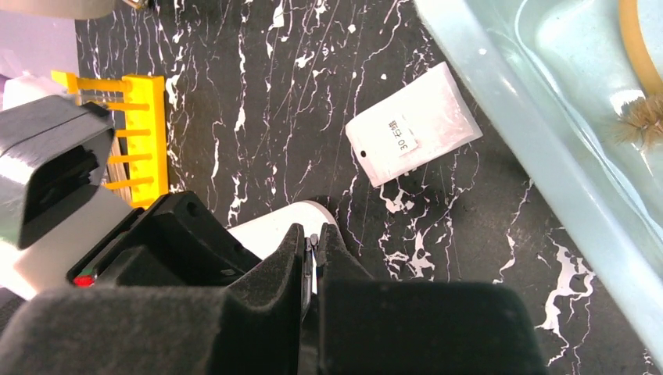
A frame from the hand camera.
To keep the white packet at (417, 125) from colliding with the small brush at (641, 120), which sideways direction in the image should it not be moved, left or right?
Right
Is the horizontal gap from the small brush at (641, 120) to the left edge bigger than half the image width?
Yes
